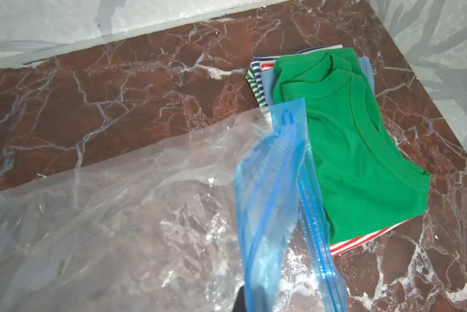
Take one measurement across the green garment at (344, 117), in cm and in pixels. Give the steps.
True size ≈ 27.7 cm
Opposite edges: (318, 51), (387, 227)
Size in pixels = √((387 - 318)² + (227 - 51)²) = 189 px
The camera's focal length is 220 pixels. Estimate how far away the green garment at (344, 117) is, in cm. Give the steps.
Depth = focal length · true size / size in pixels = 220 · 27.7 / 189 = 32.2 cm
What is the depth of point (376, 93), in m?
0.46
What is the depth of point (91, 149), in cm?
30.0
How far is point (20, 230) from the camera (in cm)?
25.9
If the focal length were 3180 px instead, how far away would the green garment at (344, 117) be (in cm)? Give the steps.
Depth = focal length · true size / size in pixels = 3180 · 27.7 / 189 = 466.1 cm
